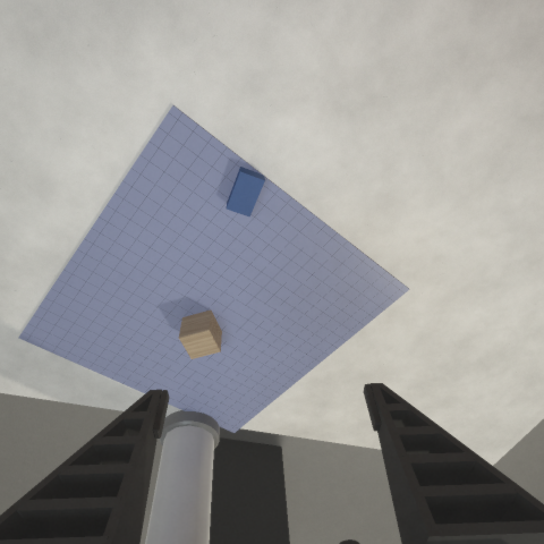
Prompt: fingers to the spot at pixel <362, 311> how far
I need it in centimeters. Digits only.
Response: 38.4

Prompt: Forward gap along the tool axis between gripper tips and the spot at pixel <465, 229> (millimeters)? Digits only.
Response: 301

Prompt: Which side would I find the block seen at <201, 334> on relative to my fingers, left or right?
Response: left

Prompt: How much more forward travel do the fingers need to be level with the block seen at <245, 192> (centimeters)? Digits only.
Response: 27.7

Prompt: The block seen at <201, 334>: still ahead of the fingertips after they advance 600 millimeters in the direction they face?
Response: Nope

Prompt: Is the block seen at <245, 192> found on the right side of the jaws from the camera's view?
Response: Nope

